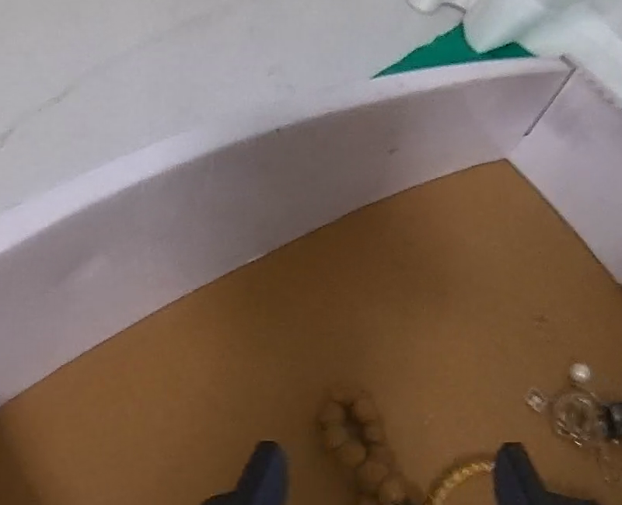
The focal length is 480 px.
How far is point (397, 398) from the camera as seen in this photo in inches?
8.37

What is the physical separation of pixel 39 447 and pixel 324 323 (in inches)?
5.68

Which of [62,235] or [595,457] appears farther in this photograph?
[595,457]

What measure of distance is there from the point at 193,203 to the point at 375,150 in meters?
0.097

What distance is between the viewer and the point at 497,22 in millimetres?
436

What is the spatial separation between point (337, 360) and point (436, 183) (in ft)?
0.480

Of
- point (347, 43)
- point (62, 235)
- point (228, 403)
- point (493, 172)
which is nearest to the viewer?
point (62, 235)

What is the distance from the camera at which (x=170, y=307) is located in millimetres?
217

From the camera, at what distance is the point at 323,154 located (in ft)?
0.670

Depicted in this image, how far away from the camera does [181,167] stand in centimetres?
15.6

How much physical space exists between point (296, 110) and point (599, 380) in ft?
0.752

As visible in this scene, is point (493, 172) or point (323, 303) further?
point (493, 172)

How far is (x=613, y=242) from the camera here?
298 millimetres

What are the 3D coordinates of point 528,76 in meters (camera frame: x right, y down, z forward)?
(0.122, -0.109, 0.251)

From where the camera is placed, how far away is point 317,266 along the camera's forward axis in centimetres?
24.7

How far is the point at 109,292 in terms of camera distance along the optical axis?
0.590 feet

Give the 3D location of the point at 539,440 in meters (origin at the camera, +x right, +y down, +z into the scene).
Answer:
(0.117, 0.095, 0.213)

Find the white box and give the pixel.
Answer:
[251, 221]

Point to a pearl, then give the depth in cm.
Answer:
(581,372), 24.1 cm
